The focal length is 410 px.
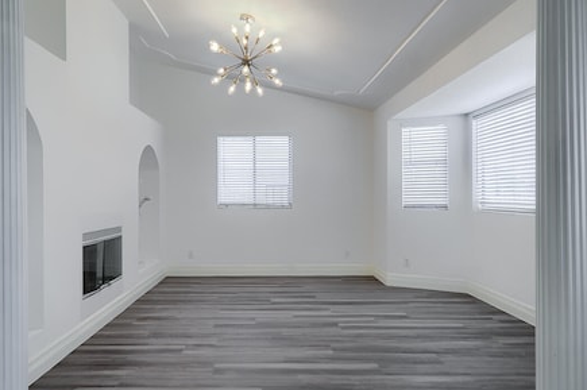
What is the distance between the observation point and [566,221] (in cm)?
177

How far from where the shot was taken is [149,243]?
6576 millimetres

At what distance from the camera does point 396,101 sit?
593cm

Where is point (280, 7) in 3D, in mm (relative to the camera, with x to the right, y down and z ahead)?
(-137, -1887, 4062)

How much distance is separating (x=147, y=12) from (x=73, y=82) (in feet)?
5.43

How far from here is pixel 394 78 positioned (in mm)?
5308

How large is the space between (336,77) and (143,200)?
3.57m

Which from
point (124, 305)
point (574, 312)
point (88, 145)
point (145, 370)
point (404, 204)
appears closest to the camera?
point (574, 312)

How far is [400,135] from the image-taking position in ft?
20.4

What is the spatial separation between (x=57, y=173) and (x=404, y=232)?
4709 millimetres

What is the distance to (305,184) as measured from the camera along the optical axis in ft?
23.1

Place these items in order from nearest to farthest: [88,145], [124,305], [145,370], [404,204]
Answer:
[145,370] < [88,145] < [124,305] < [404,204]

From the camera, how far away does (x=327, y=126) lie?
703 cm

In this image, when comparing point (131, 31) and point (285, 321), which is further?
point (131, 31)

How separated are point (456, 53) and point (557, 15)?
243 centimetres

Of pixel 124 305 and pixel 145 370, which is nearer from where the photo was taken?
pixel 145 370

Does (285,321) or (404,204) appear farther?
(404,204)

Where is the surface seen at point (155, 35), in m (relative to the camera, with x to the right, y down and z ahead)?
(-1.92, -2.22, 5.60)

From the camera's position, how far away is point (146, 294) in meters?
5.69

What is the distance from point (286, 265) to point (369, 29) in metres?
4.21

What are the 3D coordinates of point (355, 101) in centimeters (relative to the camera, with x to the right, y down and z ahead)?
(102, -154, 670)

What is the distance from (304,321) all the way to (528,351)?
6.96 ft

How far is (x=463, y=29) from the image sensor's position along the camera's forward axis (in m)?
3.70
